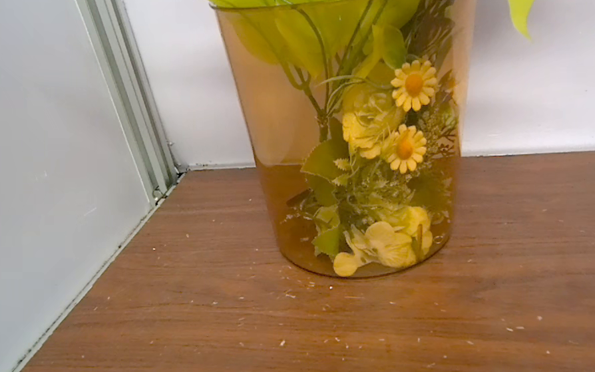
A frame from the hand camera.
Q: Distance of the amber vase located at 367,122 from the lens? Measure in mm. Return JSON.
A: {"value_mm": 268}
Q: I need to know: is the point at 42,145 nearer the camera than the point at 420,89 is? Return JSON.
A: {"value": false}
Q: What's the distance to the point at 333,85 from the camera position? Measure in mm. Return JSON.
A: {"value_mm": 262}
